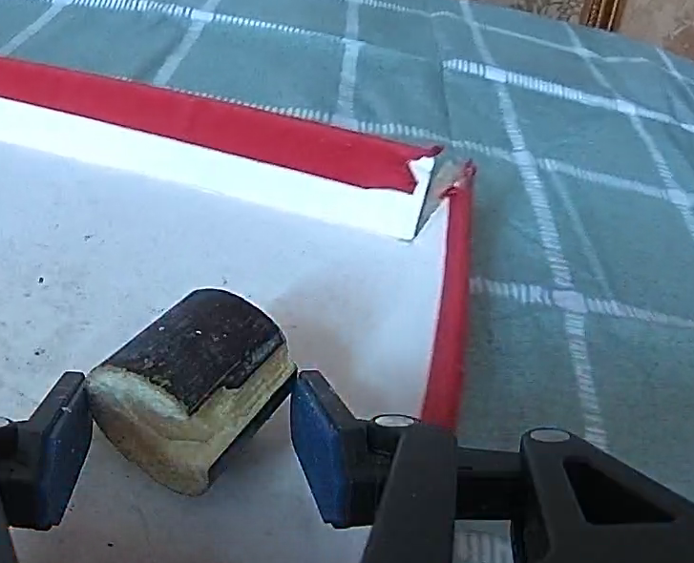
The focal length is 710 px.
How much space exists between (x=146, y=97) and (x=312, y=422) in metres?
0.167

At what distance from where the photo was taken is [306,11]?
0.440m

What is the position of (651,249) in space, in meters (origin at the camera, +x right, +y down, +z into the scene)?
(0.137, -0.011, 0.298)

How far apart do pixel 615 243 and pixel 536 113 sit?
121 mm

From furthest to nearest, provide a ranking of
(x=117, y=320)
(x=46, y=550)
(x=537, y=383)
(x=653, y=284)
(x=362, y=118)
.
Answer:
(x=362, y=118) > (x=653, y=284) > (x=537, y=383) > (x=117, y=320) > (x=46, y=550)

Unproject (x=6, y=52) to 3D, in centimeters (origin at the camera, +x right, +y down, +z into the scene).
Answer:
(-17.5, -11.9, 32.8)

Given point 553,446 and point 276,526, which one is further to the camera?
point 276,526

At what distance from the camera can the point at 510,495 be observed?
0.310 ft

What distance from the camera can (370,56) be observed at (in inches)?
15.73

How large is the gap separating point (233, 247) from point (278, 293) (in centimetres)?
2.5

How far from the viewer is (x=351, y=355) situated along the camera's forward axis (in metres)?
0.207

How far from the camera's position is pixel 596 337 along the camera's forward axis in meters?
0.242

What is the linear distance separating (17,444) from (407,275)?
0.165 metres

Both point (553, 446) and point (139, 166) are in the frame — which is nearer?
point (553, 446)

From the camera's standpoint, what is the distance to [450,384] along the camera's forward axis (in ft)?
0.532

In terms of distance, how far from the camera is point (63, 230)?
0.221m

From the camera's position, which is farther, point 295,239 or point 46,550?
point 295,239

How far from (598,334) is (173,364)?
0.166 m

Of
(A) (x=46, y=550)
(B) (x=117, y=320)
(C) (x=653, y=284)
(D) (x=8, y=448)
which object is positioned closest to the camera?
(D) (x=8, y=448)

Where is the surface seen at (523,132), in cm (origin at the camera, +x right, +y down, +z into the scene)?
(9.5, -7.5, 36.2)

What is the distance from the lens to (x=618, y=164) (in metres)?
0.356

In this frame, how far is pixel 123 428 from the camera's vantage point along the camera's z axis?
133 millimetres

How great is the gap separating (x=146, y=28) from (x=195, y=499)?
30.5 centimetres
